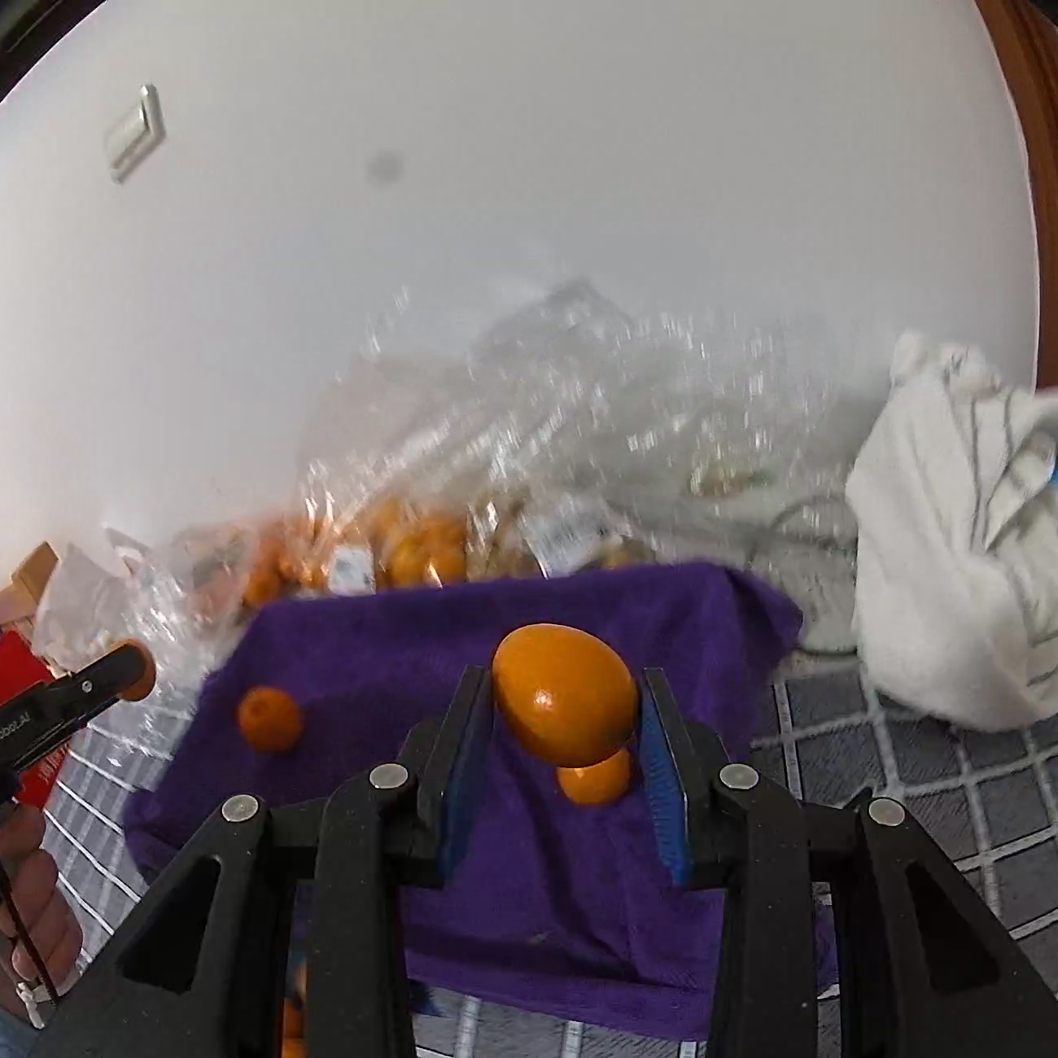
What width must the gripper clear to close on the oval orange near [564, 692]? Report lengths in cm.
about 2.9 centimetres
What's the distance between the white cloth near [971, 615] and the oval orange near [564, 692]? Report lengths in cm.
about 16.5 centimetres
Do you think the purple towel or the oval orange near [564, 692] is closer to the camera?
the oval orange
